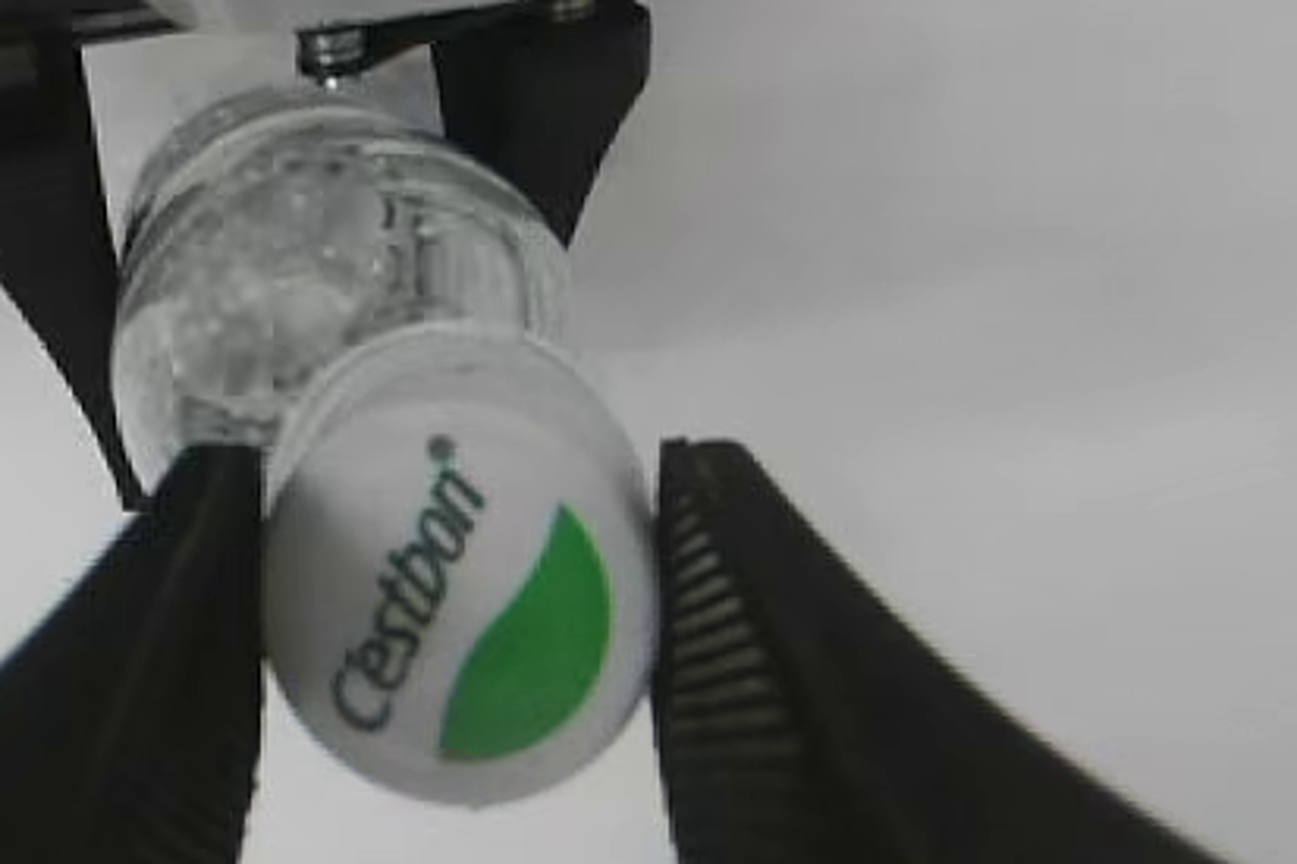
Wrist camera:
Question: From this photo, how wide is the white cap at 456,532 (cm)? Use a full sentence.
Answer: The physical width of the white cap at 456,532 comes out to 2.8 cm.

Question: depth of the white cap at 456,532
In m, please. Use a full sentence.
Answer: From where the picture was taken, the white cap at 456,532 is about 0.108 m away.

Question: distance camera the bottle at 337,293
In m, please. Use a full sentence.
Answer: The distance between the lens and the bottle at 337,293 is 0.176 m.

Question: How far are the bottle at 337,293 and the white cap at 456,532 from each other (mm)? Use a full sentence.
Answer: A straight line from the bottle at 337,293 to the white cap at 456,532 would be 71 mm long.

